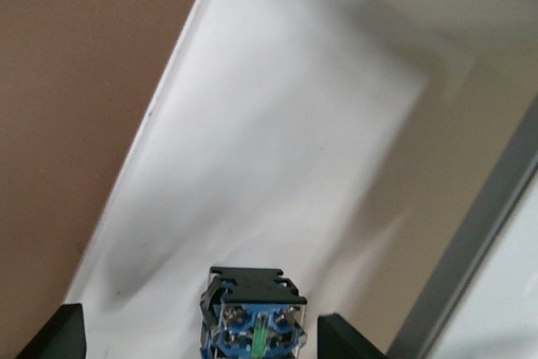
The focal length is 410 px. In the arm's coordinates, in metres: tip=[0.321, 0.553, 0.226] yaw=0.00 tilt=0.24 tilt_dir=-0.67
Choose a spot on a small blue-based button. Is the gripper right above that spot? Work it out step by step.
Small blue-based button: pixel (254, 342)
Spot straight below the gripper: (204, 308)
Offset right in the picture ≈ 0.016 m
Offset up in the picture ≈ -0.003 m
Picture right, in the arm's axes = (cos(yaw), sin(yaw)) = (cos(0.00), sin(0.00)) = (1.000, 0.000)
Picture up, in the arm's axes = (-sin(yaw), cos(yaw)) = (0.000, 1.000)
Move = offset right · picture right + offset up · picture up = 0.016 · (1.000, 0.000) + (-0.003) · (0.000, 1.000) = (0.016, -0.003) m
Goal = tip + move = (0.321, 0.553) + (0.016, -0.003) = (0.337, 0.550) m
Length of the move = √(0.016² + (-0.003)²) = 0.016 m
Lined up (within 0.02 m)? 0.016 < 0.02, so yes
